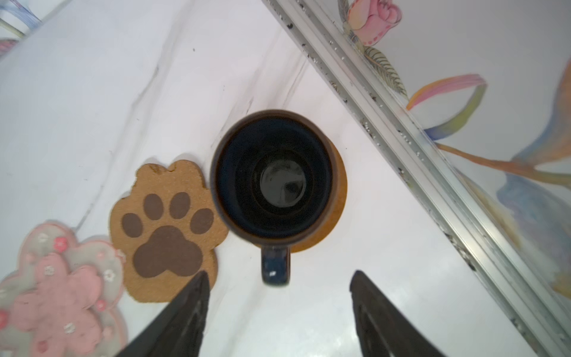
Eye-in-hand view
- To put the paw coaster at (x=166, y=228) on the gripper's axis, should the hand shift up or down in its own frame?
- Down.
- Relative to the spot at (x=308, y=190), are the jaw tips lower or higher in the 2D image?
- Lower.
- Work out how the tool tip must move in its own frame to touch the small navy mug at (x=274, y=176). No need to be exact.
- Left: 1 mm, then up: 2 mm, then forward: 93 mm.
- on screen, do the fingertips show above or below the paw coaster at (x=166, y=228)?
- Below.
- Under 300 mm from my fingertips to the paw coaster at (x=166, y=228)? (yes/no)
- Yes.
